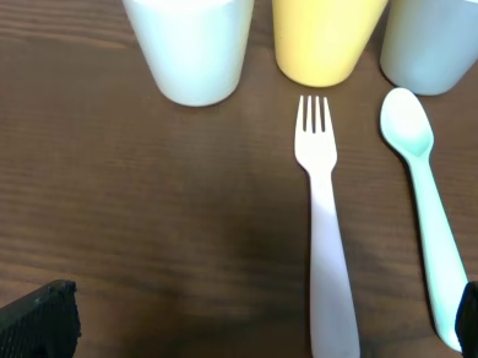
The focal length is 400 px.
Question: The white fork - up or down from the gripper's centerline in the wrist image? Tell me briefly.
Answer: Looks like down.

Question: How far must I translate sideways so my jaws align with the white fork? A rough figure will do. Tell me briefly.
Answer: Approximately 3 cm to the right.

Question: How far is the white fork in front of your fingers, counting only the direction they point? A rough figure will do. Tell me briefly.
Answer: Approx. 7 cm.

